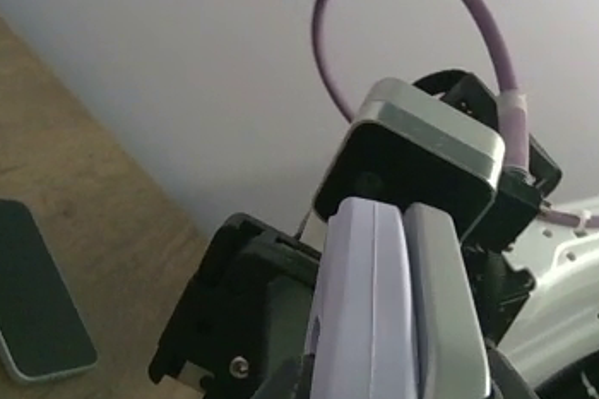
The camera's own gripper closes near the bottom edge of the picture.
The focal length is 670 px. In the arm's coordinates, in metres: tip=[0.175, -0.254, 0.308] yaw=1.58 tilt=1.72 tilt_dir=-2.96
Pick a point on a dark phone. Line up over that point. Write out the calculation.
Dark phone: at (14, 279)
Going straight down, the gripper lands at: (389, 394)
Offset right in the image ~ -0.074 m
Offset up in the image ~ 0.346 m
Image right, in the arm's axes = (cos(yaw), sin(yaw)) = (cos(1.58), sin(1.58)) = (-0.009, 1.000)
Image up, in the arm's axes = (-sin(yaw), cos(yaw)) = (-1.000, -0.009)
Move = offset right * image right + offset up * image up = -0.074 * (-0.009, 1.000) + 0.346 * (-1.000, -0.009) = (-0.345, -0.077) m
Goal = tip + move = (0.175, -0.254) + (-0.345, -0.077) = (-0.170, -0.331) m
Length of the move = sqrt((-0.345)**2 + (-0.077)**2) = 0.353 m
Lined up to begin with (within 0.02 m)? 0.353 >= 0.02, so no
